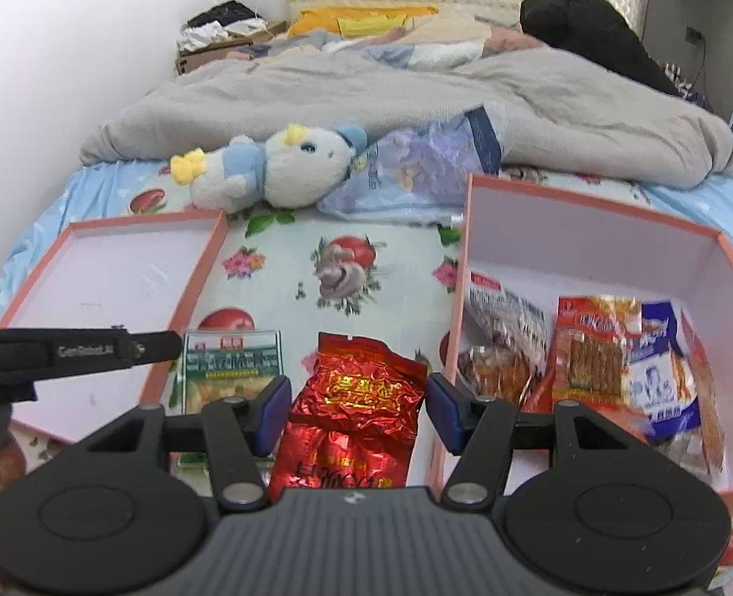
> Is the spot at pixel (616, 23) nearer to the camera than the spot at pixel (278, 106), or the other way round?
Closer: the spot at pixel (278, 106)
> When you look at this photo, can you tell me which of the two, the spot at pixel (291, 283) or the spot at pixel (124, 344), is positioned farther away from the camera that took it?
The spot at pixel (291, 283) sits farther back.
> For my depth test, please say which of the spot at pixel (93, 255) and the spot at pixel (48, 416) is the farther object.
Farther: the spot at pixel (93, 255)
